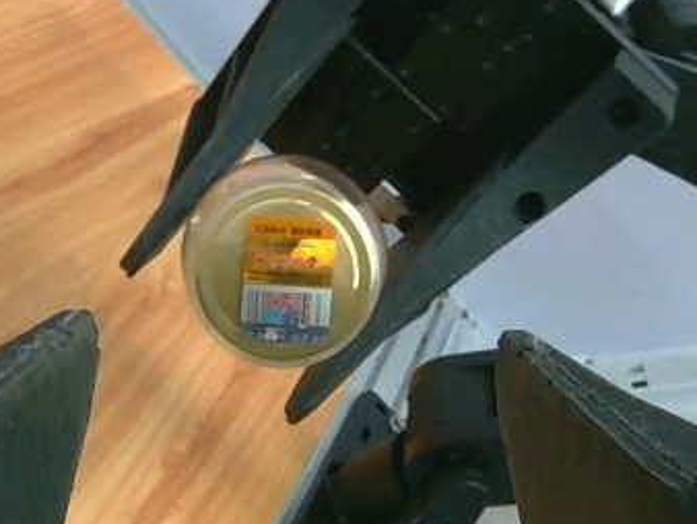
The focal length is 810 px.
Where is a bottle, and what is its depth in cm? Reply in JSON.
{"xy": [281, 236], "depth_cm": 16.2}
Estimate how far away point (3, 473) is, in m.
0.106
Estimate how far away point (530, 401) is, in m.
0.126
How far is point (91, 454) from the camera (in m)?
0.429
